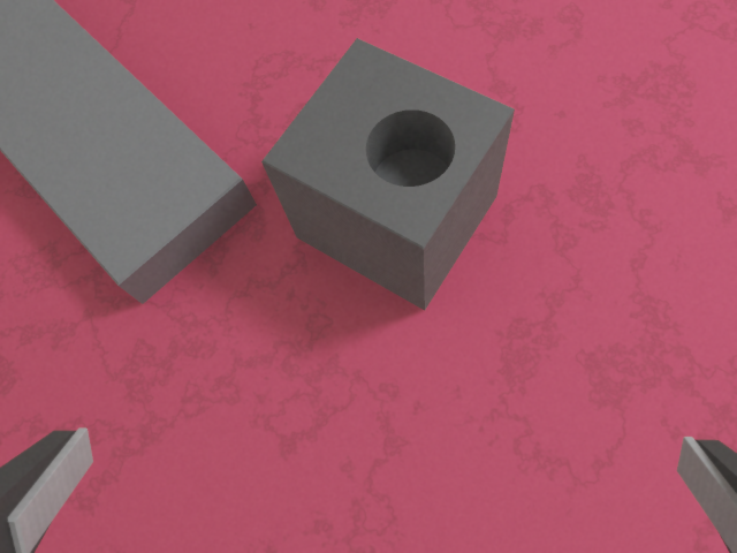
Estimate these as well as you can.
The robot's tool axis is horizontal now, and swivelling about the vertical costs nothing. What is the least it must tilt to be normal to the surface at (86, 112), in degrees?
90
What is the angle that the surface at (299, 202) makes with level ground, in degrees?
90
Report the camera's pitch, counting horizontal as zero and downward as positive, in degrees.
68
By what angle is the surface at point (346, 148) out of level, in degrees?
0
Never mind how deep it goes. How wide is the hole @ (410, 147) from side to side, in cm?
3
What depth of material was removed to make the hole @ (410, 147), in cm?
2
